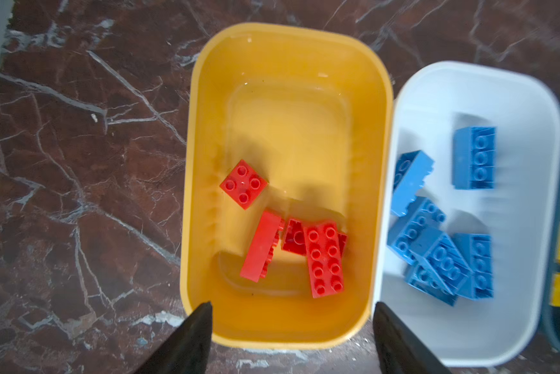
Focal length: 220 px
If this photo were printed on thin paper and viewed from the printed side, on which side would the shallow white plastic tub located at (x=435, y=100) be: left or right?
Right
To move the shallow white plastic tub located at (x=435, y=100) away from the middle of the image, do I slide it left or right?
Right
